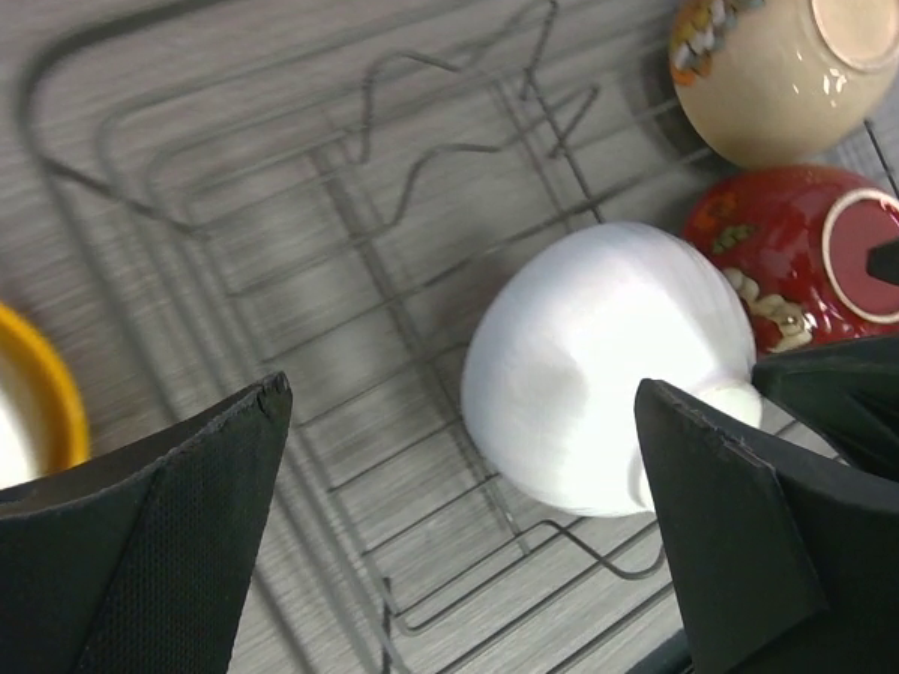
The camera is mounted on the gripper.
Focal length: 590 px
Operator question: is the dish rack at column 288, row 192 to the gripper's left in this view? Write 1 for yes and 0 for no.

1

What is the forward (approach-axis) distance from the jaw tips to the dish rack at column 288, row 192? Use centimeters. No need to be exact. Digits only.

13

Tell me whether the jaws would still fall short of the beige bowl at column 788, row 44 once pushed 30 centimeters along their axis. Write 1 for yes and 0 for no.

0

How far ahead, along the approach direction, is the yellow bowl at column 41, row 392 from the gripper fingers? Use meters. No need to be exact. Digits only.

0.02

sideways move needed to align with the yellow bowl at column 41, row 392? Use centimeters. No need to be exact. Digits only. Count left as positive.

+14

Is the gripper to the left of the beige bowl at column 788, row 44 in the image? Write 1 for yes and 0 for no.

1

